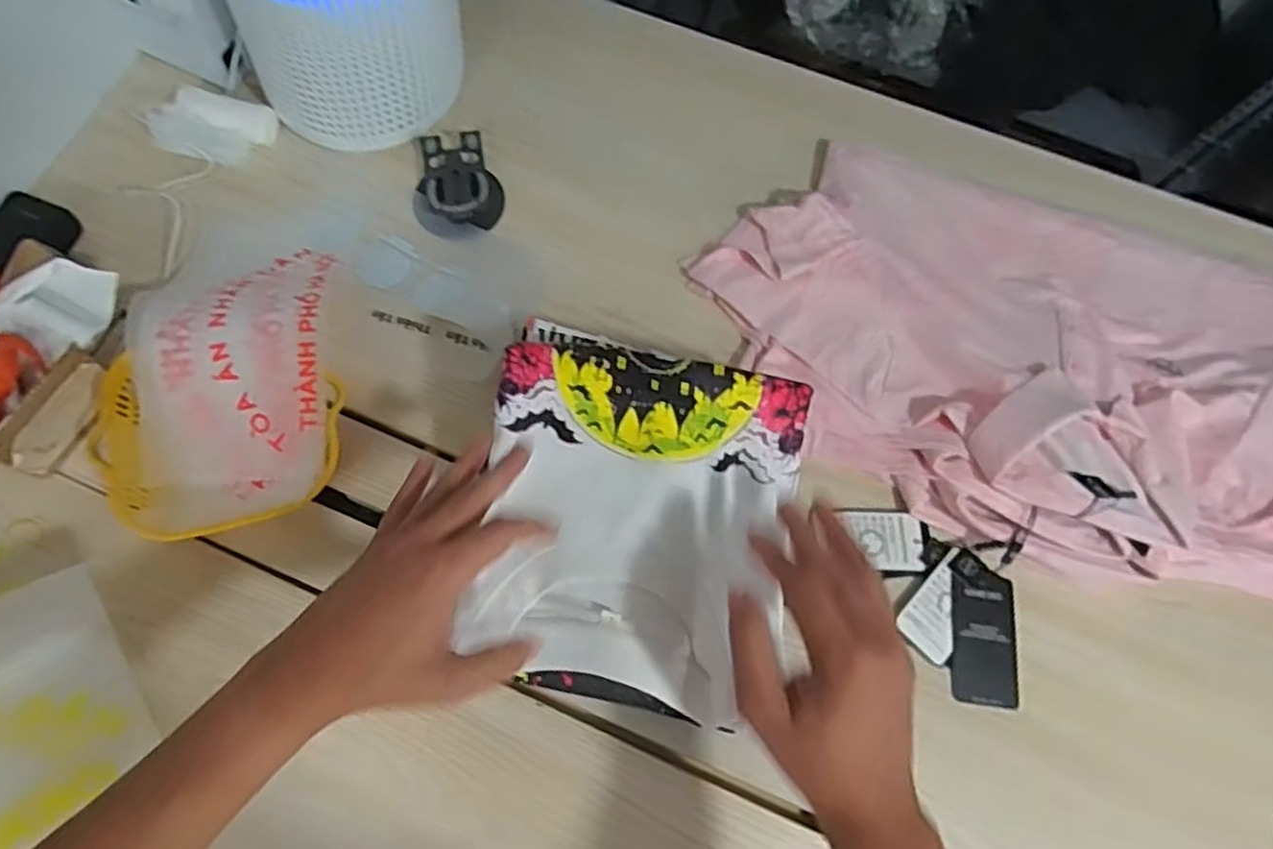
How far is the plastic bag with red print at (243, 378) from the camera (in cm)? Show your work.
Edges: (230, 229), (230, 523)
Real span ~ 24.4 cm
Span in pixels = 523 - 229 = 294 px
Focal length ~ 730 px
Depth = focal length * real span / span in pixels = 730 * 24.4 / 294 = 60.6 cm
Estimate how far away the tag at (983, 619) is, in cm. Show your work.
Edges: (974, 553), (981, 706)
Real span ~ 12.0 cm
Span in pixels = sqrt((981 - 974)**2 + (706 - 553)**2) = 153 px
Depth = focal length * real span / span in pixels = 730 * 12.0 / 153 = 57.3 cm
